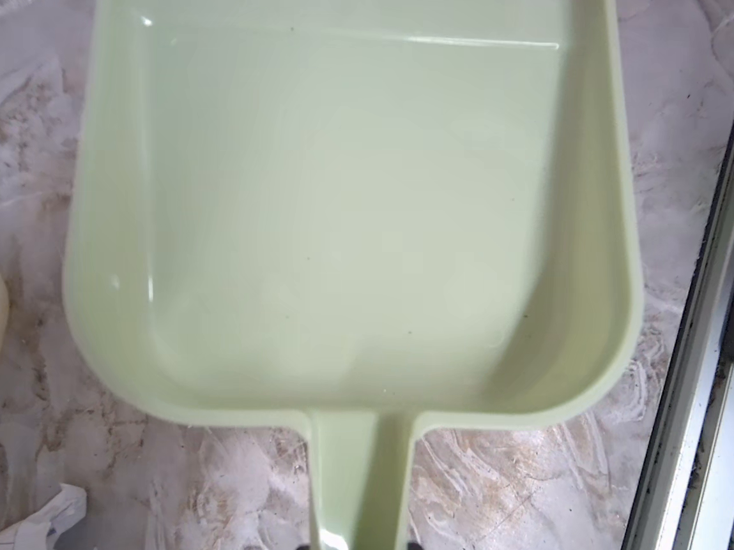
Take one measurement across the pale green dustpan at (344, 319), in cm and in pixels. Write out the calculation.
Physical span ~ 11.9 cm
Edges: (63, 296), (635, 343)
Apparent span = sqrt((635 - 63)**2 + (343 - 296)**2) = 574 px
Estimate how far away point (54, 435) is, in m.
0.245
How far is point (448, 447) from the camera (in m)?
0.250
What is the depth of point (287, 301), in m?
0.117
